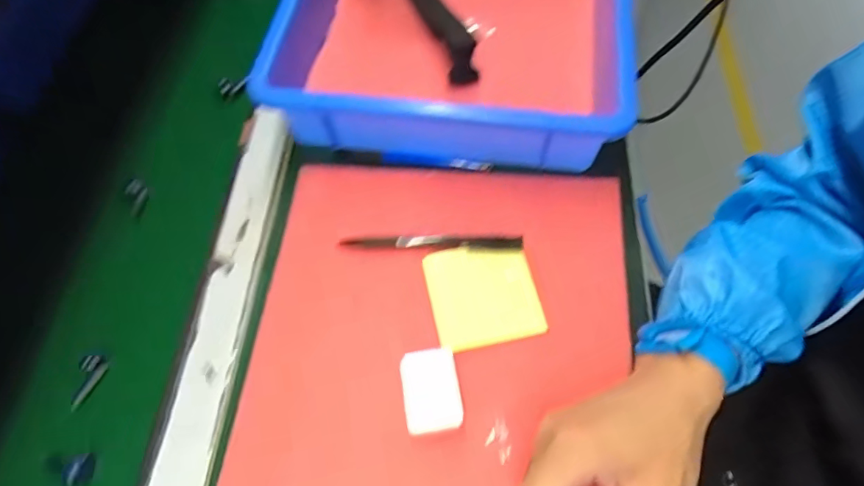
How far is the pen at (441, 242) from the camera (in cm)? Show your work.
Edge pixels: (339, 242), (523, 241)
Actual size parallel to the image plane ≈ 14.2 cm
Apparent size = √((523 - 339)² + (242 - 241)²) = 184 px
Focal length ≈ 510 px
Distance from the camera = focal length · actual size / apparent size = 510 · 14.2 / 184 = 39.4 cm
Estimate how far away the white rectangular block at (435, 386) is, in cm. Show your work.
Edge pixels: (424, 350), (437, 433)
Actual size parallel to the image plane ≈ 5.6 cm
Apparent size = √((437 - 424)² + (433 - 350)²) = 84 px
Distance from the camera = focal length · actual size / apparent size = 510 · 5.6 / 84 = 34.0 cm
